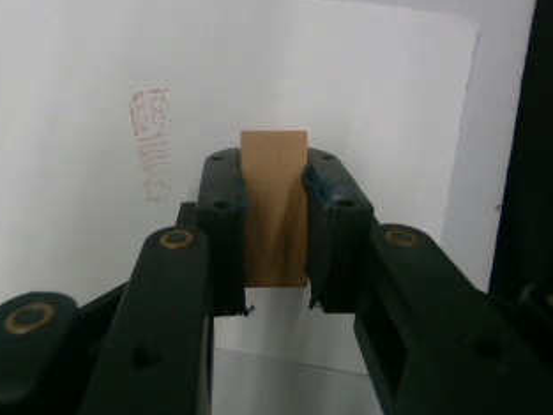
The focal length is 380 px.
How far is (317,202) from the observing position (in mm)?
86

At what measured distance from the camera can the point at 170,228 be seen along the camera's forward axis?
0.078 metres

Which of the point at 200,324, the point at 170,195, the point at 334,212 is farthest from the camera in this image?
the point at 170,195

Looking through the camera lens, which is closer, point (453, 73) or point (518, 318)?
point (518, 318)

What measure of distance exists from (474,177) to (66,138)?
116mm

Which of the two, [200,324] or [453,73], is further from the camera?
[453,73]

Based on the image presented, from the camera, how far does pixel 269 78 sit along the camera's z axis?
10.8 cm

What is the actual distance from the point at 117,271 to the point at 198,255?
0.049 metres

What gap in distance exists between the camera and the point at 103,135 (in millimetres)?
107

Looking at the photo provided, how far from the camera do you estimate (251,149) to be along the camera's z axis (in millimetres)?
92

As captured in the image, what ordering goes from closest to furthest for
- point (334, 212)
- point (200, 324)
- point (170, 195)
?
point (200, 324) → point (334, 212) → point (170, 195)

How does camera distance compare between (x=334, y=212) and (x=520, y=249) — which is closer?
(x=334, y=212)

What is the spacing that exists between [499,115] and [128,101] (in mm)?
104

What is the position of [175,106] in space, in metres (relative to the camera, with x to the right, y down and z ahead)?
(-0.029, -0.029, 0.107)

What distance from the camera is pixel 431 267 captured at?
7.0 cm

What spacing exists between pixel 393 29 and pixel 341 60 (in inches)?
0.66

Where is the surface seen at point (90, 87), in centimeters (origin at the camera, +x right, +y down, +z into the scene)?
(-5.4, -3.5, 10.7)

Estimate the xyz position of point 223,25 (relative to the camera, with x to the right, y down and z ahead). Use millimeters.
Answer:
(-15, -52, 108)

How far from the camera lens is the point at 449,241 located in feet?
0.361

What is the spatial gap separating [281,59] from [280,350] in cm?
8.2

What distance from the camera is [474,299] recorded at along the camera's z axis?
0.207ft

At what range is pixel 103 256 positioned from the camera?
0.107 metres

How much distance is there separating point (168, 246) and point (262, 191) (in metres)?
0.030
